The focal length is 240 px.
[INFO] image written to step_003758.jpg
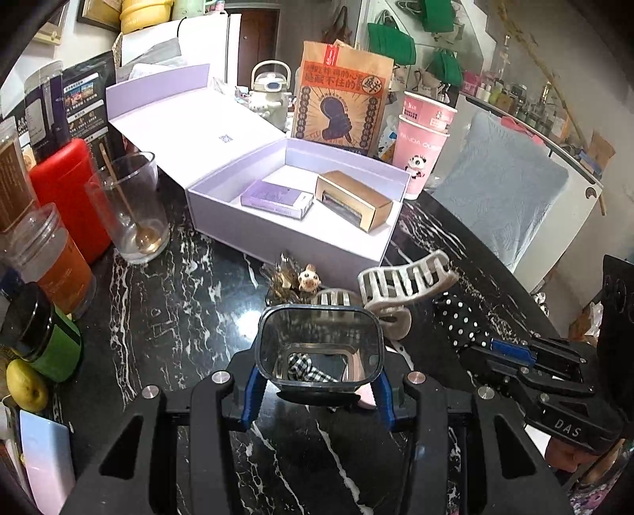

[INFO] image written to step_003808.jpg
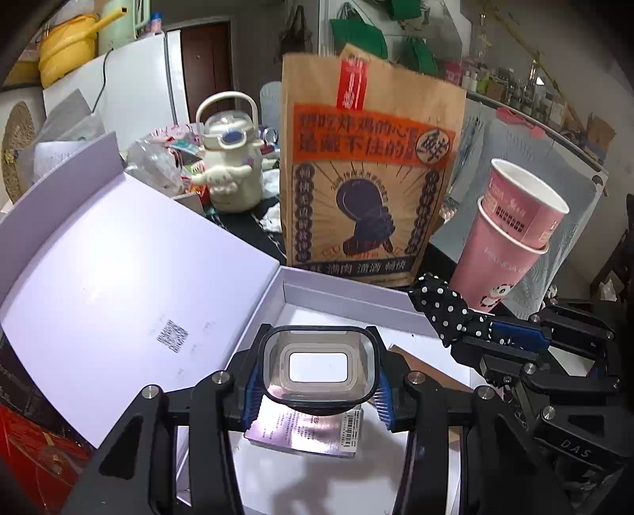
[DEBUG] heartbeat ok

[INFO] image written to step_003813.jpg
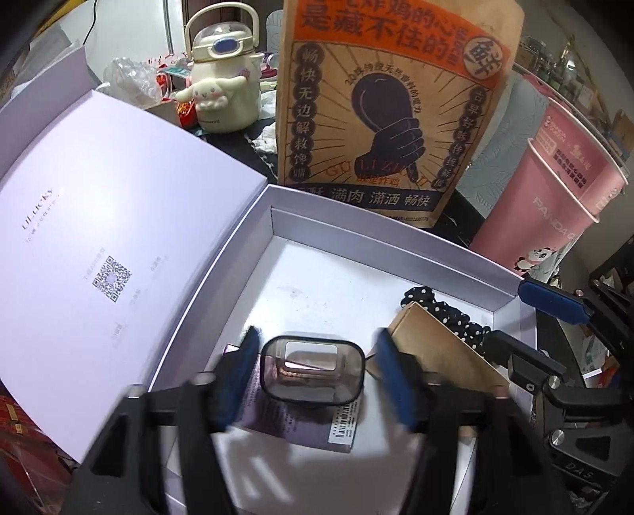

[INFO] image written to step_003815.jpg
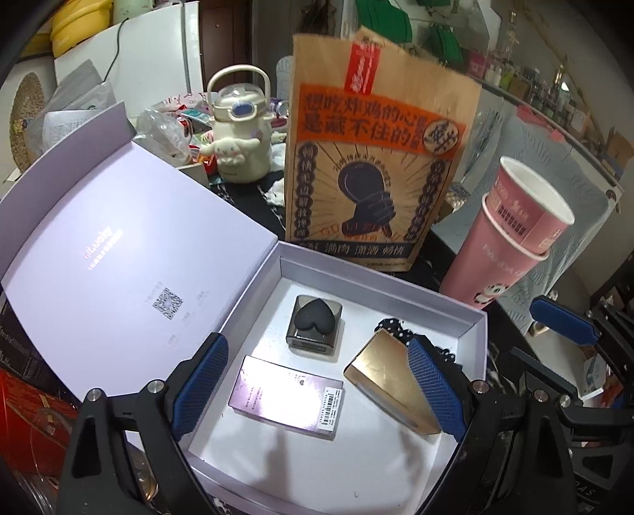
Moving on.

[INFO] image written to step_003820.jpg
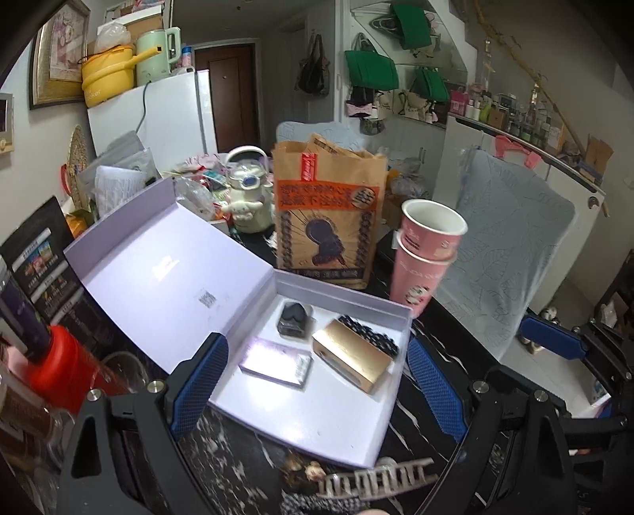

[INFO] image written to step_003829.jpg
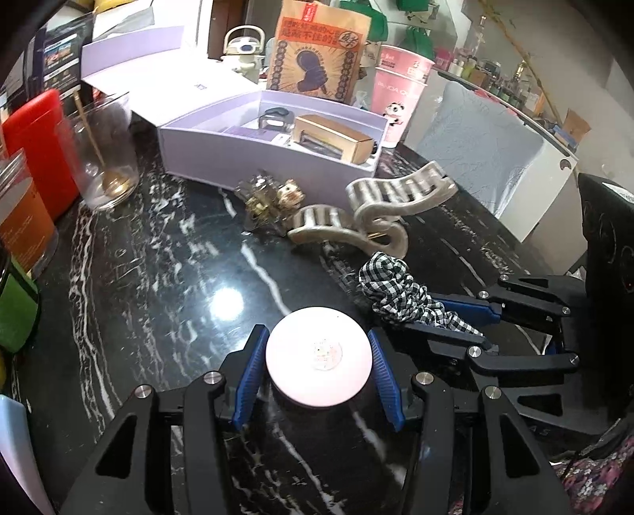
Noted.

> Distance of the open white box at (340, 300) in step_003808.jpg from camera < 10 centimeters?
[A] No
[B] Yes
[A]
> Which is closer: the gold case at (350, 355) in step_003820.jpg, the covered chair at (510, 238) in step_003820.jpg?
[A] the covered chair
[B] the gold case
[B]
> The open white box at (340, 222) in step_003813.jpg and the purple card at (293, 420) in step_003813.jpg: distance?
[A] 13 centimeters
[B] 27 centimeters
[A]
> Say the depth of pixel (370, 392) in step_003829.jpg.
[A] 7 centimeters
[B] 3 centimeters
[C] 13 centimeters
[C]
